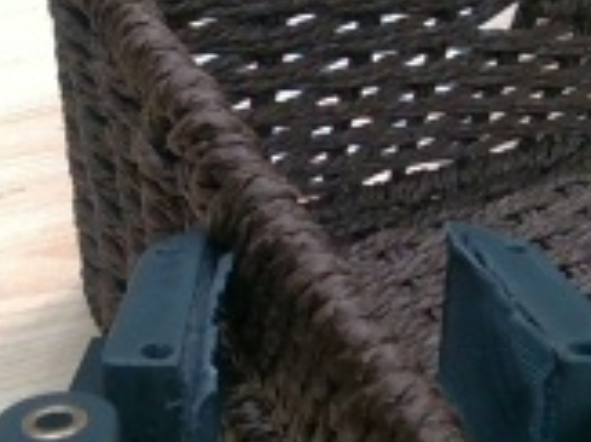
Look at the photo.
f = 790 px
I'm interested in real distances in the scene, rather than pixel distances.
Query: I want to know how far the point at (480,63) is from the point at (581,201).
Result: It comes to 2.5 inches.
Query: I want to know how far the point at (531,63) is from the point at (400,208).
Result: It comes to 2.3 inches.
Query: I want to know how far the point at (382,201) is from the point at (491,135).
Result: It comes to 1.6 inches.
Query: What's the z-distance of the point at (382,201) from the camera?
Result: I'd say 9.5 inches.
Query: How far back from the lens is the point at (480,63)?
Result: The depth is 9.2 inches.
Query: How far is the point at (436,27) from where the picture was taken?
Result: 8.7 inches.
